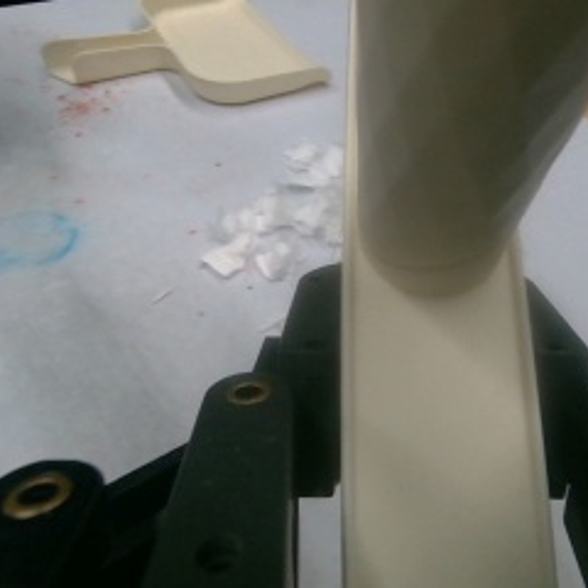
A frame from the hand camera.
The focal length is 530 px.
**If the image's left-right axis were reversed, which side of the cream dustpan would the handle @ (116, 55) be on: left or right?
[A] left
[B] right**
[B]

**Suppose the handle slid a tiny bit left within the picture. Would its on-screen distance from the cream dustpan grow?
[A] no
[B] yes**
[B]

